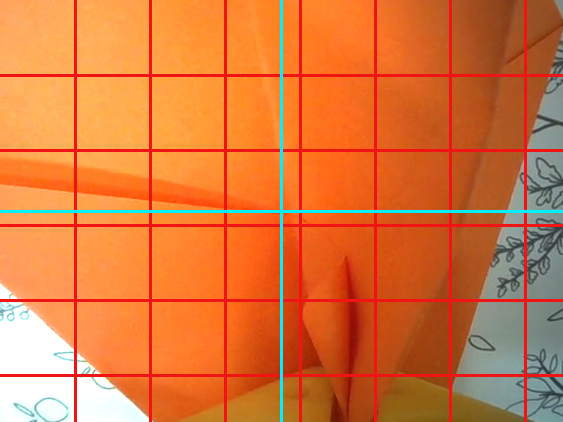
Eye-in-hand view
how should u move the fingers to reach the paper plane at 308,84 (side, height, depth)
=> That's 0.6cm left, 5.5cm up and 0.7cm forward.
